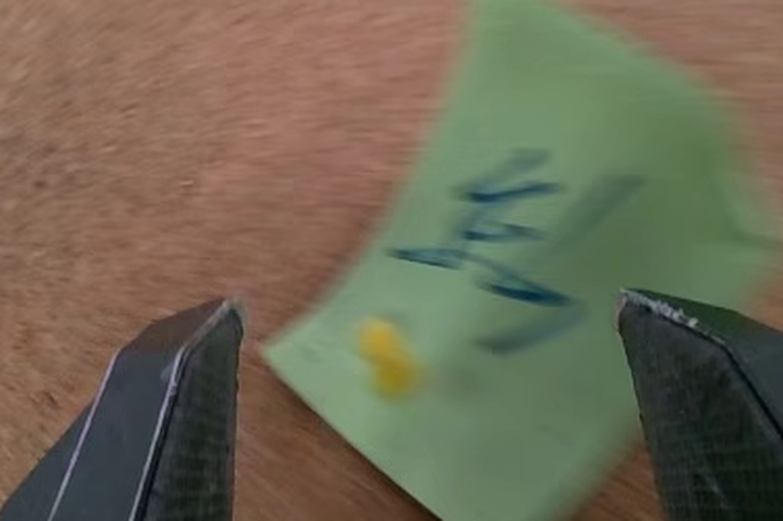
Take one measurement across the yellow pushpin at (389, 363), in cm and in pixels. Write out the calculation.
Physical span ≈ 1.4 cm
Edges: (368, 319), (405, 394)
Apparent span = √((405 − 368)² + (394 − 319)²) = 84 px
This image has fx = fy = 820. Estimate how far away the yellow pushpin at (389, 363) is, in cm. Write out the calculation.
Depth = focal length × physical span / apparent span = 820 × 1.4 / 84 = 13.7 cm
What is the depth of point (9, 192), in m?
0.163
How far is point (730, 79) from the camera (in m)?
0.150
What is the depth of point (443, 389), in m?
0.128
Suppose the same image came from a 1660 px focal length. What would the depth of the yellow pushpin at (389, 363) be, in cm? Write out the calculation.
Depth = focal length × physical span / apparent span = 1660 × 1.4 / 84 = 27.7 cm
